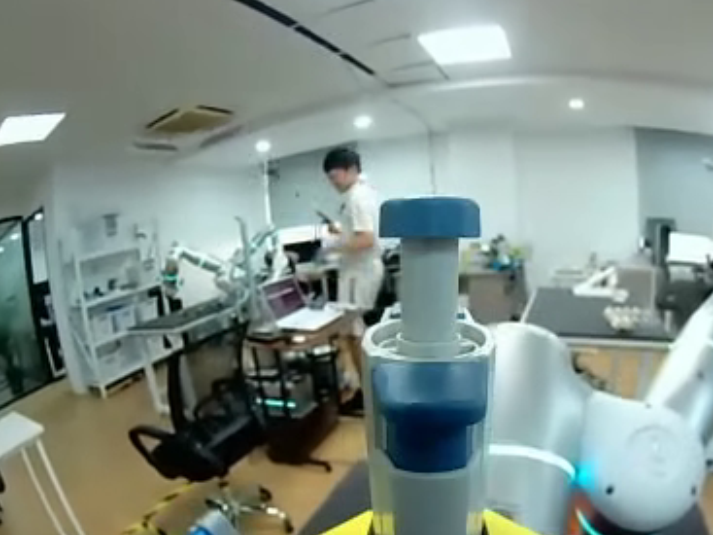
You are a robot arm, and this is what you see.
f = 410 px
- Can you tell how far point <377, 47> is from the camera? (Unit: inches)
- roughly 111.6 inches
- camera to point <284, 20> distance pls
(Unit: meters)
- roughly 2.236 meters
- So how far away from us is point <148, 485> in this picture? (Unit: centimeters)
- roughly 201.4 centimeters
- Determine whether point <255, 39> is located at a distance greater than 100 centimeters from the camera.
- yes
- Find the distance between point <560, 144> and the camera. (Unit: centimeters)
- roughly 460.2 centimeters
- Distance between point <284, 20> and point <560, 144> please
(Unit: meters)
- roughly 3.782 meters
